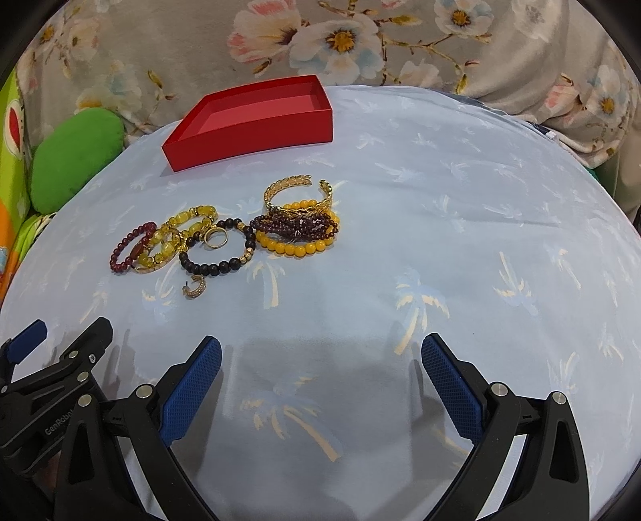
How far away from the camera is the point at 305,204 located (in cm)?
20.4

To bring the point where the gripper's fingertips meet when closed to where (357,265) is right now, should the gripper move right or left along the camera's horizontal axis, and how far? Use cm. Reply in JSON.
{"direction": "right", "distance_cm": 2.2}

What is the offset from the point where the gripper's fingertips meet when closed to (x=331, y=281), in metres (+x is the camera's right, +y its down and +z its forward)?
(0.005, -0.029, 0.027)

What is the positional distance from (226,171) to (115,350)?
226 millimetres

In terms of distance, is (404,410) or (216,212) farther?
(216,212)

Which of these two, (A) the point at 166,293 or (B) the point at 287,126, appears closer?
(A) the point at 166,293

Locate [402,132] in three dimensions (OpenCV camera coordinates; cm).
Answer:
(12.4, -21.1, 32.6)

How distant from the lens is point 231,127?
0.862 ft

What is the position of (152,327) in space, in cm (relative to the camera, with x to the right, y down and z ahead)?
(-11.9, 4.1, 14.1)

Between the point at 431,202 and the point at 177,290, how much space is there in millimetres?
224

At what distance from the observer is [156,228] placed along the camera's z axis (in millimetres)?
208

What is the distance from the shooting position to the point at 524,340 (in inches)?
4.56

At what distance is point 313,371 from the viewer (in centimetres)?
12.1

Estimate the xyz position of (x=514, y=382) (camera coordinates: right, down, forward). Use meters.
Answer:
(0.112, 0.066, 0.101)

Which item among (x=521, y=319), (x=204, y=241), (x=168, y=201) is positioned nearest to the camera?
(x=521, y=319)

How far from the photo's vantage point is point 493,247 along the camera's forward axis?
0.166 metres

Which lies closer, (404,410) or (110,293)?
(404,410)

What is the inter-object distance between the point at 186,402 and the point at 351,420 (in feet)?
0.246

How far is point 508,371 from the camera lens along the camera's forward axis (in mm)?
106

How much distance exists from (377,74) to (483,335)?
63.6 centimetres

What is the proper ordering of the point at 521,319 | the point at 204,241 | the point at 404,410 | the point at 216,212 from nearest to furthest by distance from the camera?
1. the point at 404,410
2. the point at 521,319
3. the point at 204,241
4. the point at 216,212

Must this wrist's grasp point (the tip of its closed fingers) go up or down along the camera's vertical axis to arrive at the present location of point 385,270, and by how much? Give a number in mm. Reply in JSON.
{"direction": "up", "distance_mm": 36}

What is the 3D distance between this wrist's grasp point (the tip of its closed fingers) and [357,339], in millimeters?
18

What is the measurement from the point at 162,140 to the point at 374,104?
44.6 cm

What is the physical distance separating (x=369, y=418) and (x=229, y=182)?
0.252 m

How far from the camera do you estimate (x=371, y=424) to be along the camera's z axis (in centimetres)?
10.1

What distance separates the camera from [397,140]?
30.3cm
